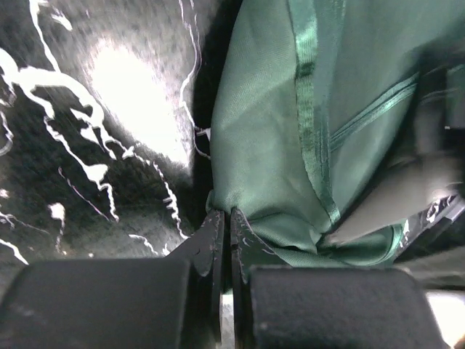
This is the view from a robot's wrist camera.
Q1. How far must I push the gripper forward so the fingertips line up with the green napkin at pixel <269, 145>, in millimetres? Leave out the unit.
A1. 31

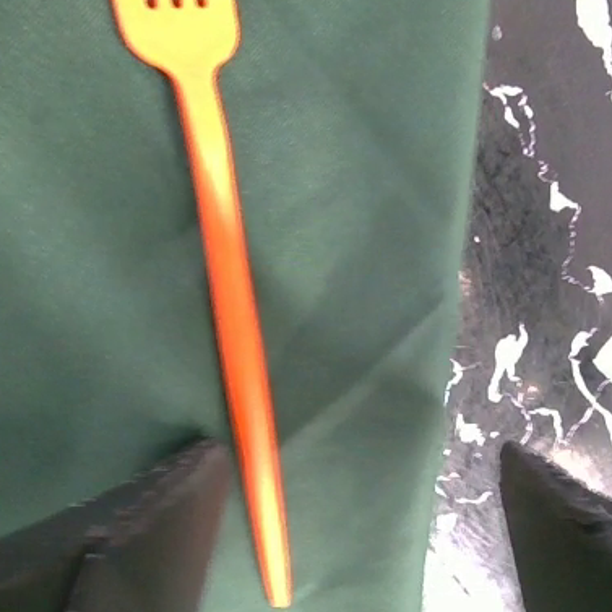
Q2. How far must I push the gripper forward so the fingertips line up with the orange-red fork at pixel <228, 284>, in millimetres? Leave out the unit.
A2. 19

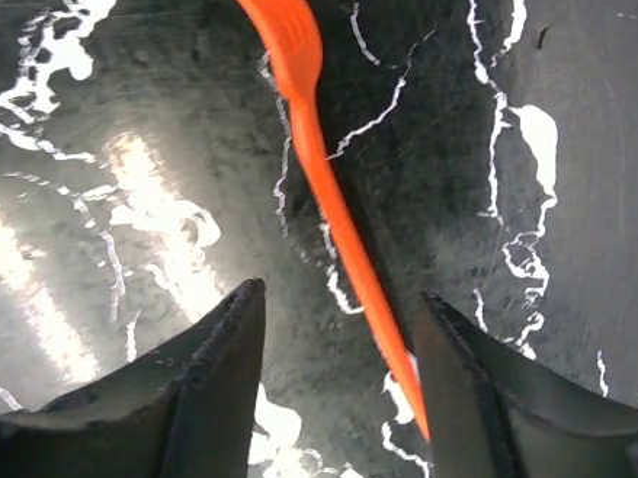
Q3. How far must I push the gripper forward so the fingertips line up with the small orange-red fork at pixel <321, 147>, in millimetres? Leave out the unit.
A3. 32

